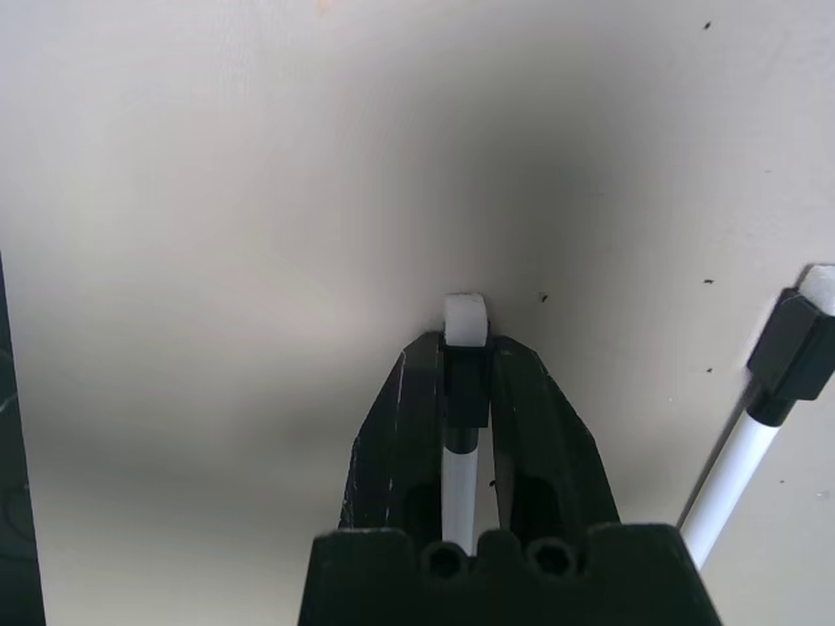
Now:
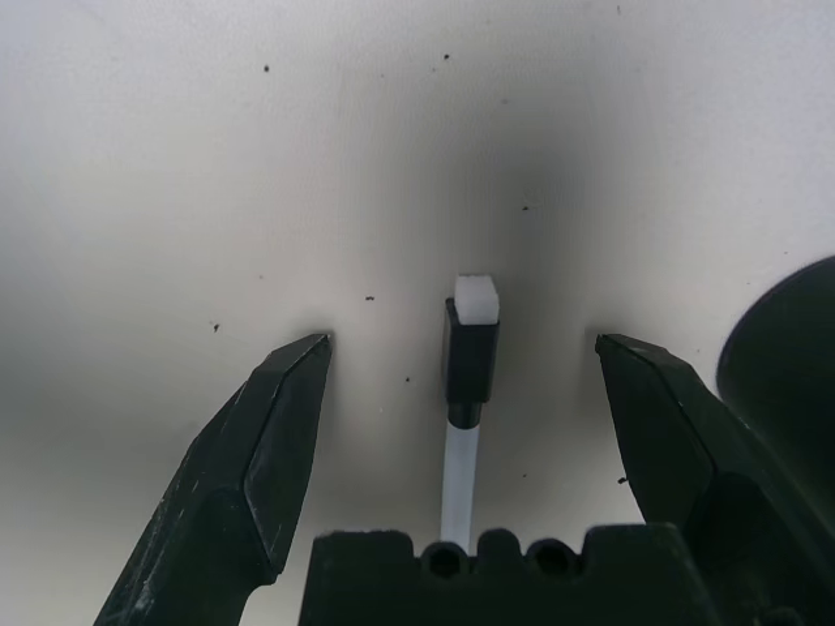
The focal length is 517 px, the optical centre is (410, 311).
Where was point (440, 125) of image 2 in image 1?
out of view
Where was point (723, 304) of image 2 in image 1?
out of view
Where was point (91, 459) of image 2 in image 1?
hidden
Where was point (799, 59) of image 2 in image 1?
out of view
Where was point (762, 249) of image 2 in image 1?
out of view
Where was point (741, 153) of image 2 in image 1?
out of view
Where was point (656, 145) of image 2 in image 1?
out of view
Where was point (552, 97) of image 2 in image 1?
out of view
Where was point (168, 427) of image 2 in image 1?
hidden
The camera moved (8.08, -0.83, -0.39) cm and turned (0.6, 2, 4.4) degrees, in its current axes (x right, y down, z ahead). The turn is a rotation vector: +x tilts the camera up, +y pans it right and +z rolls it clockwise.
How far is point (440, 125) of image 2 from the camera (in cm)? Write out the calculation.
Match in image 1: out of view, so can't triangulate
Estimated depth ≈ 9.9 cm
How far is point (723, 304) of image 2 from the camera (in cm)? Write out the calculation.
Match in image 1: out of view, so can't triangulate
Estimated depth ≈ 12.3 cm
